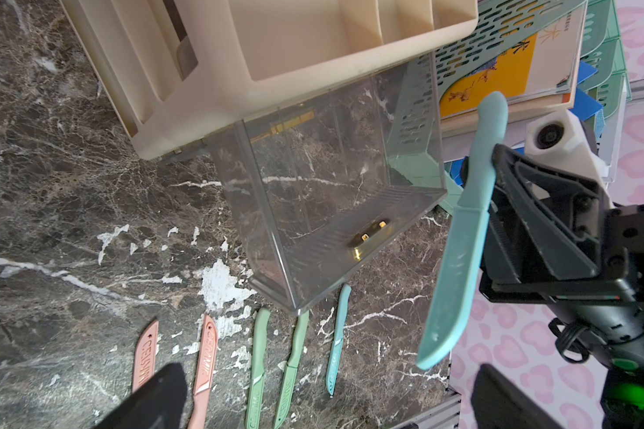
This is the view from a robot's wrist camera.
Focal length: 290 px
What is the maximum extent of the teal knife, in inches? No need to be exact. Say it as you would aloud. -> six inches
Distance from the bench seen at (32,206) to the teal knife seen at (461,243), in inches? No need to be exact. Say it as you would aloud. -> thirteen inches
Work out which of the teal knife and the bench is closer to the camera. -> the teal knife
